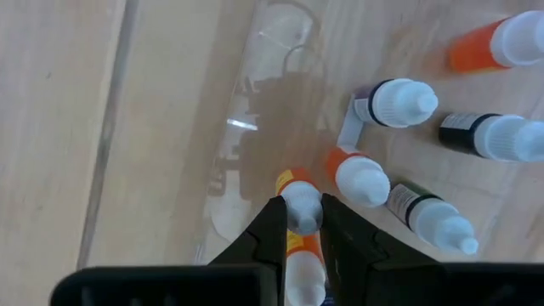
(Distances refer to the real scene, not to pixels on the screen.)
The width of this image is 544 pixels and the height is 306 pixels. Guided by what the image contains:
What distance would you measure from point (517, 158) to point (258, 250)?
9.2cm

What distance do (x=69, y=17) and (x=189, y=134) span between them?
0.243ft

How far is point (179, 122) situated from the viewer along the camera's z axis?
0.131m

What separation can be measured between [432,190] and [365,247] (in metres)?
0.091

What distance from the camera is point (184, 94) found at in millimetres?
128

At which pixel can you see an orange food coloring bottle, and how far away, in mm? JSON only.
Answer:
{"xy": [299, 229], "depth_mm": 95}

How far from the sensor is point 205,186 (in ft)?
0.447

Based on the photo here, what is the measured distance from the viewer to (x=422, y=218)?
10.9 centimetres

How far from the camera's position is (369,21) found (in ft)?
0.397

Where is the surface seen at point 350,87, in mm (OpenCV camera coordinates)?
(35, -31, 127)

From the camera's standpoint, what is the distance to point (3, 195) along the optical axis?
0.456 feet

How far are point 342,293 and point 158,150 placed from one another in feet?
0.339

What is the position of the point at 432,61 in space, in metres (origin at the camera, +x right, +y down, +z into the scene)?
(0.072, -0.043, 0.124)

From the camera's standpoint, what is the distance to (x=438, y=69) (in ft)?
0.409

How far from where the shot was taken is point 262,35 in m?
0.123
